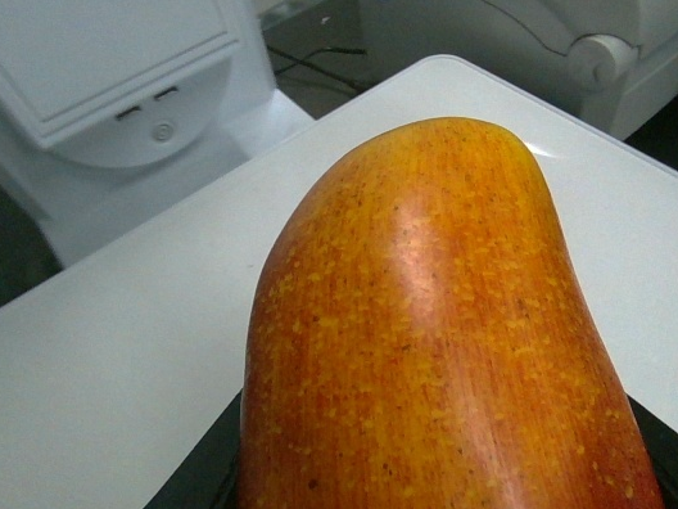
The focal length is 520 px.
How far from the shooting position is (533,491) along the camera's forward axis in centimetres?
5.4

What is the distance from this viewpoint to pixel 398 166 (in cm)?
7.5

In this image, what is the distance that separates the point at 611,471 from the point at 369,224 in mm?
42

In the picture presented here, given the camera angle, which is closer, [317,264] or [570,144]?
[317,264]

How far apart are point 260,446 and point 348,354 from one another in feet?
0.057

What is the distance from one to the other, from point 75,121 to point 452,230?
234 millimetres

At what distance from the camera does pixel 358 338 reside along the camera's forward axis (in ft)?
0.203

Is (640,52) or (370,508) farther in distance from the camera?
(640,52)

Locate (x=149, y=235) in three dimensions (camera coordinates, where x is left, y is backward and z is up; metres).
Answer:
(0.094, -0.264, 0.009)

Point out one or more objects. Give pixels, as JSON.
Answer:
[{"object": "platform", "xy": [82, 382]}]

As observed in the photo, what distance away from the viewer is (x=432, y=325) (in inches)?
2.39

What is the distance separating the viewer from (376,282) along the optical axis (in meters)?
0.064

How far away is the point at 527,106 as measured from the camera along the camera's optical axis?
0.903ft

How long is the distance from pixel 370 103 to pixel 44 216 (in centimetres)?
19.5

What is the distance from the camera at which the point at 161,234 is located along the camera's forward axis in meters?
0.264

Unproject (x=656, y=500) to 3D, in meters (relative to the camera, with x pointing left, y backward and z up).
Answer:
(-0.039, -0.059, -0.030)

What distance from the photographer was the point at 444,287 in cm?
6.3
